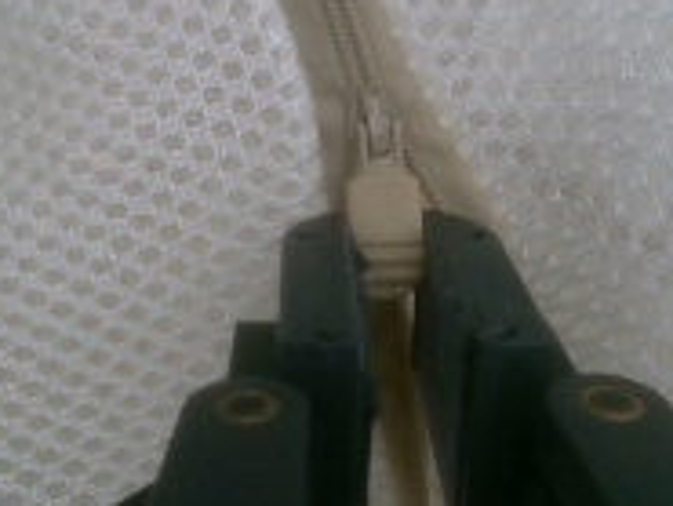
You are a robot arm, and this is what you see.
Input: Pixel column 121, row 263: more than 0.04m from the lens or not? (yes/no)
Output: yes
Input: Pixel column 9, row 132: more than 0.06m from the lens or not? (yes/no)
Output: yes
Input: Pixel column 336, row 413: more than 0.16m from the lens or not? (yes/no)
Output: no
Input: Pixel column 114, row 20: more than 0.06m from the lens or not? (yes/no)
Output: yes
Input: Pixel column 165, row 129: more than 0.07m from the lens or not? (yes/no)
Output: yes
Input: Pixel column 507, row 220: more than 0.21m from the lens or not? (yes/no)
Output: no
